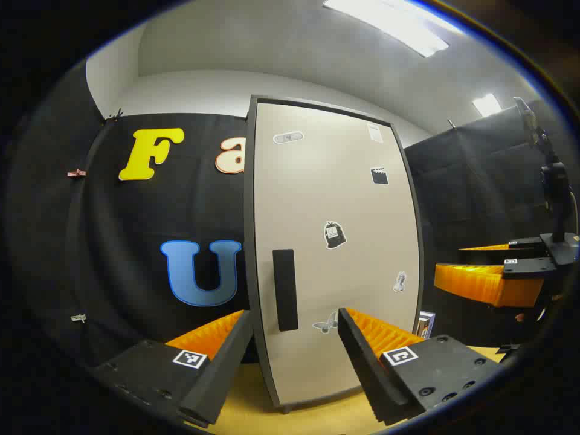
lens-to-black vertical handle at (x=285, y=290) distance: 30 centimetres
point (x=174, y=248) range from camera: 66 centimetres
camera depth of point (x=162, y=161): 70 centimetres
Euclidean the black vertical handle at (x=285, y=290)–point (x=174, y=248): 57 centimetres
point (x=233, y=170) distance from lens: 85 centimetres
